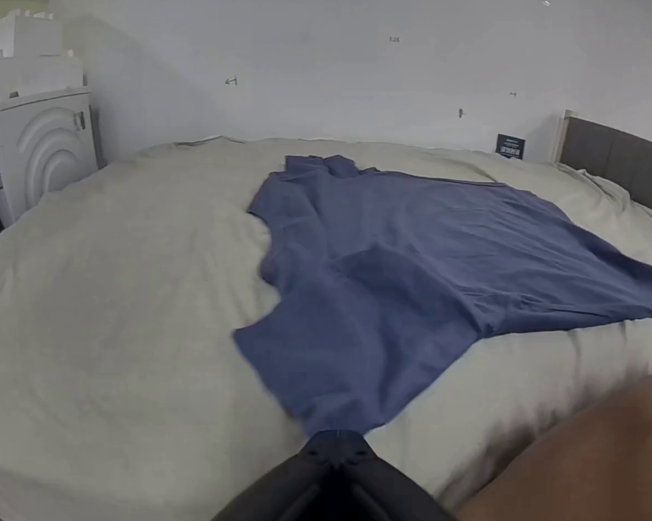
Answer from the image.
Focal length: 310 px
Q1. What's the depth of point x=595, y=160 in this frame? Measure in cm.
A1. 99.8 cm

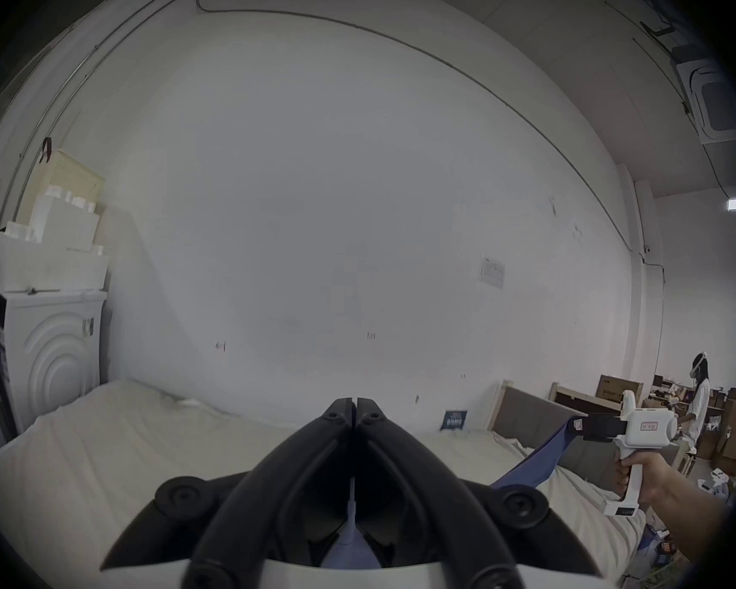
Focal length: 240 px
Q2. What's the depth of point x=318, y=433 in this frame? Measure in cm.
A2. 7.7 cm

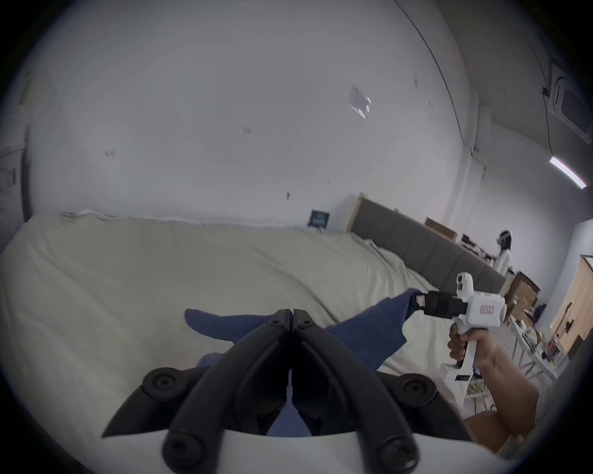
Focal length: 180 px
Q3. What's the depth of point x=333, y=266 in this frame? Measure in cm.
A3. 75.2 cm

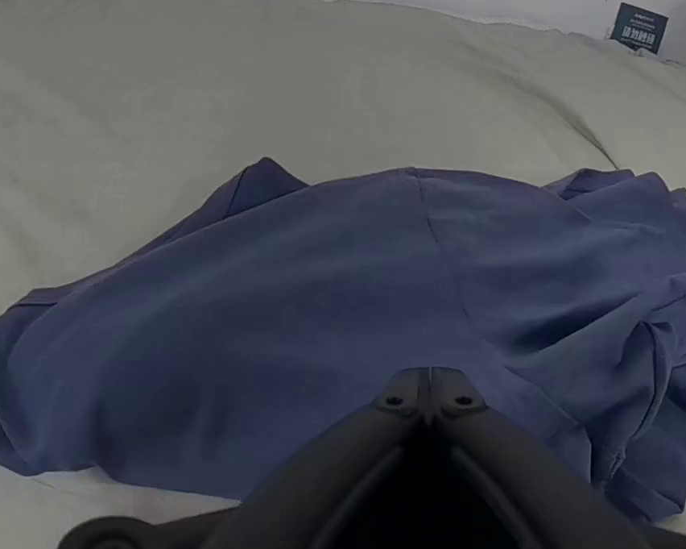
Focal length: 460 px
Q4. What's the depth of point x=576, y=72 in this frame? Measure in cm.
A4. 59.1 cm

